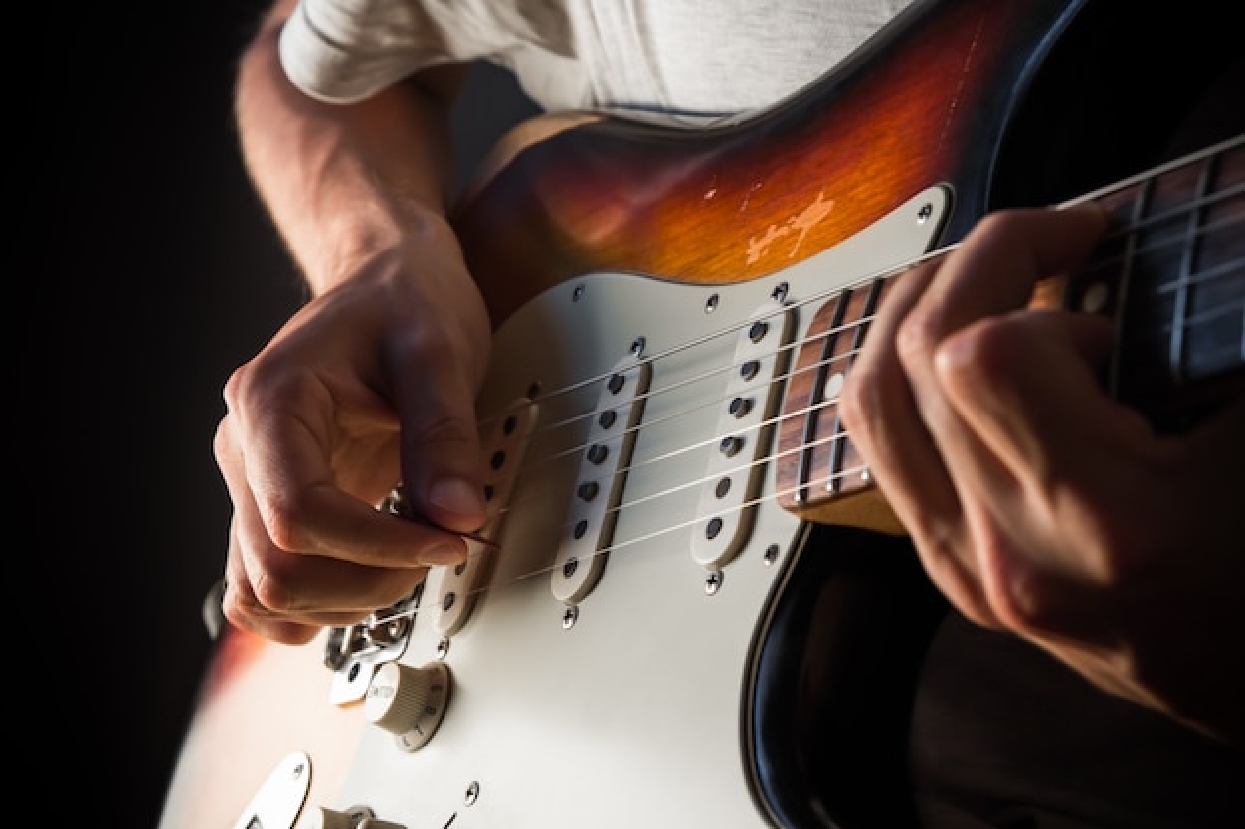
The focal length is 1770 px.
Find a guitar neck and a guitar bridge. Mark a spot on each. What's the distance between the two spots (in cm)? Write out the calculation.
Guitar neck: pixel (1120, 281), depth ≈ 37.8 cm
Guitar bridge: pixel (368, 647), depth ≈ 57.2 cm
Gap in the image plane ≈ 21.5 cm
Depth gap = 57.2 - 37.8 = 19.4 cm
Straight-line distance = √(gap in the image plane² + depth gap²) = √(21.5² + 19.4²) = 29.0 cm
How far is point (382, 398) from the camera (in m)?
0.560
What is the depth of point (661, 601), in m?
0.474
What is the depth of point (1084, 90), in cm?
45.6
